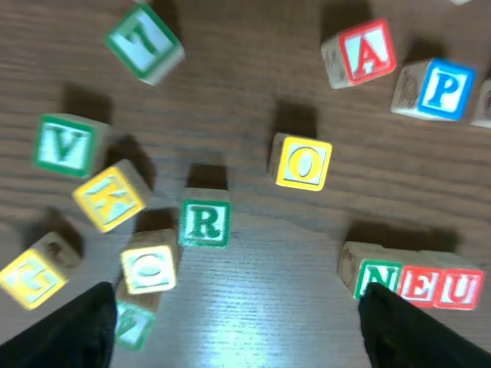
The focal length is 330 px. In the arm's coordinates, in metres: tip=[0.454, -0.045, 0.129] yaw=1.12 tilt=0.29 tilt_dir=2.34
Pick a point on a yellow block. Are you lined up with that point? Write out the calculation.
Yellow block: pixel (30, 279)
Spot straight below the gripper: (216, 207)
Gap right in the picture: about -0.113 m
Gap up in the picture: about -0.044 m
Picture right, in the arm's axes = (cos(yaw), sin(yaw)) = (cos(1.12), sin(1.12)) = (0.436, 0.900)
Picture up, in the arm's axes = (-sin(yaw), cos(yaw)) = (-0.900, 0.436)
Move = gap right * picture right + gap up * picture up = -0.113 * (0.436, 0.900) + (-0.044) * (-0.900, 0.436) = (-0.010, -0.121) m
Target = tip + move = (0.454, -0.045) + (-0.010, -0.121) = (0.444, -0.166) m
Distance to move = sqrt((-0.010)^2 + (-0.121)^2) = 0.121 m
Lined up (within 0.02 m)? 0.121 >= 0.02, so no
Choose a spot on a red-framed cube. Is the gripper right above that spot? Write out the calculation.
Red-framed cube: pixel (461, 282)
Spot straight below the gripper: (216, 207)
Gap right in the picture: about 0.168 m
Gap up in the picture: about -0.055 m
Picture right, in the arm's axes = (cos(yaw), sin(yaw)) = (cos(1.12), sin(1.12)) = (0.436, 0.900)
Picture up, in the arm's axes = (-sin(yaw), cos(yaw)) = (-0.900, 0.436)
Move = gap right * picture right + gap up * picture up = 0.168 * (0.436, 0.900) + (-0.055) * (-0.900, 0.436) = (0.123, 0.127) m
Target = tip + move = (0.454, -0.045) + (0.123, 0.127) = (0.577, 0.082) m
Distance to move = sqrt(0.123^2 + 0.127^2) = 0.177 m
Lined up (within 0.02 m)? 0.177 >= 0.02, so no
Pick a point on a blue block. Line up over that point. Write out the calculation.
Blue block: pixel (450, 77)
Spot straight below the gripper: (216, 207)
Gap right in the picture: about 0.137 m
Gap up in the picture: about 0.079 m
Picture right, in the arm's axes = (cos(yaw), sin(yaw)) = (cos(1.12), sin(1.12)) = (0.436, 0.900)
Picture up, in the arm's axes = (-sin(yaw), cos(yaw)) = (-0.900, 0.436)
Move = gap right * picture right + gap up * picture up = 0.137 * (0.436, 0.900) + 0.079 * (-0.900, 0.436) = (-0.011, 0.158) m
Target = tip + move = (0.454, -0.045) + (-0.011, 0.158) = (0.443, 0.113) m
Distance to move = sqrt((-0.011)^2 + 0.158^2) = 0.158 m
Lined up before the move (within 0.02 m)? 0.158 >= 0.02, so no
